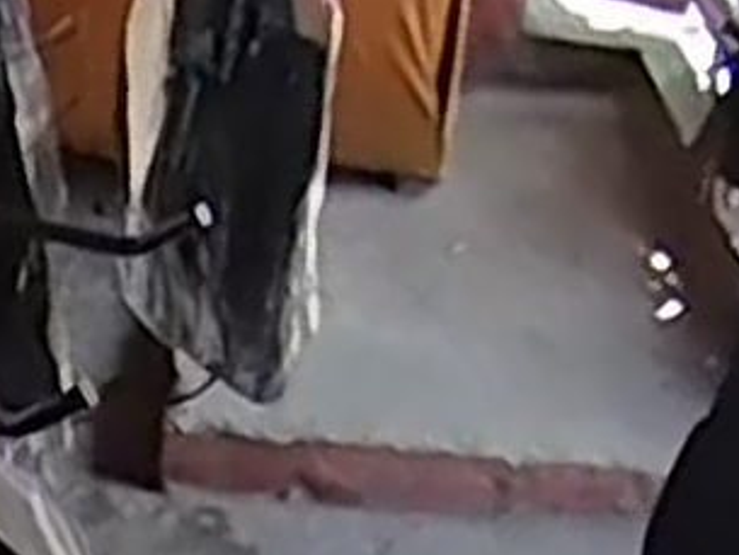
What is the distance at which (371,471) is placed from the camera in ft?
9.438

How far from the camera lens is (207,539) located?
2844mm

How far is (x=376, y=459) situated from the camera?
9.411ft

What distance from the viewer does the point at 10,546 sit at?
578mm

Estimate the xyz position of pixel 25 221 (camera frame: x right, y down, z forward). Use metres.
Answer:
(-0.134, -0.022, 0.748)

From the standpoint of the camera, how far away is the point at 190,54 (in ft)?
2.639

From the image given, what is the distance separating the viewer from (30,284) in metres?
0.767

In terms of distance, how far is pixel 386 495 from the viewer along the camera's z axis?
288.7 centimetres

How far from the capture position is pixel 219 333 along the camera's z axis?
2.679 ft

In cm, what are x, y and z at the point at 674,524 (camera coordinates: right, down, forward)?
(36.6, 30.0, 239.2)

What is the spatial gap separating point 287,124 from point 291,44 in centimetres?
3.1

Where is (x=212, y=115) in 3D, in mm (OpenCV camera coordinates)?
(-64, -66, 786)

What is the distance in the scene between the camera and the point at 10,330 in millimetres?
767
